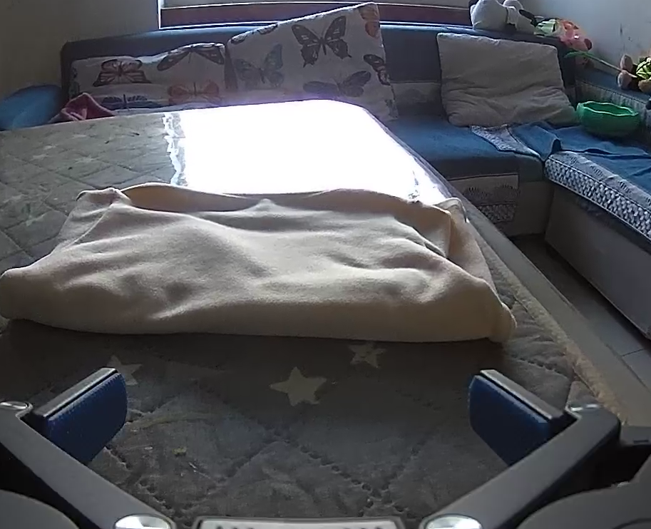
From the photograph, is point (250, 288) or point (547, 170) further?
point (547, 170)

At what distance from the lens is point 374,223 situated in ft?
1.14

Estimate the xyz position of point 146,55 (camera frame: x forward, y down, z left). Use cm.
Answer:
(191.3, -83.5, 71.0)

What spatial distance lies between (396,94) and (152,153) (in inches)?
70.07

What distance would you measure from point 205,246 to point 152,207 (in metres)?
0.08

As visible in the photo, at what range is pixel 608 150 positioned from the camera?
66.71 inches

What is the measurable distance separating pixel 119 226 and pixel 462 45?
6.949ft

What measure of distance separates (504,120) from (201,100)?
1207mm

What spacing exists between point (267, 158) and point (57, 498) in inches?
19.69

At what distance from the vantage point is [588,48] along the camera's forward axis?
2.27 metres

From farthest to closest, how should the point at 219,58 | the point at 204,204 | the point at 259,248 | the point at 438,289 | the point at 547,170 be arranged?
the point at 219,58, the point at 547,170, the point at 204,204, the point at 259,248, the point at 438,289

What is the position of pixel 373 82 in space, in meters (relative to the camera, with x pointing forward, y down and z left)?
(2.018, -0.722, -0.198)

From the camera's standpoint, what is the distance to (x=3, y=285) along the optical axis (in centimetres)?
25.5

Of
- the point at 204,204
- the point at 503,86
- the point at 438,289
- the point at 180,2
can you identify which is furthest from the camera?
the point at 180,2

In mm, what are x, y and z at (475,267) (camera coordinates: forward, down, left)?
(317, 2, -92)

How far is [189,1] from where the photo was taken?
2480 millimetres

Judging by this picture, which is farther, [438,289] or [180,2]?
[180,2]

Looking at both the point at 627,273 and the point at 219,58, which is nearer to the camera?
the point at 627,273

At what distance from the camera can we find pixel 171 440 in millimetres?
209

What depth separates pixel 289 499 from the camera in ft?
0.62

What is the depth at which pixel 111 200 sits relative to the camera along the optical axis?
1.169 feet

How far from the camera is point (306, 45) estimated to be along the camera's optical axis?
1932mm

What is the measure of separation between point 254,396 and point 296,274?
7.6 cm
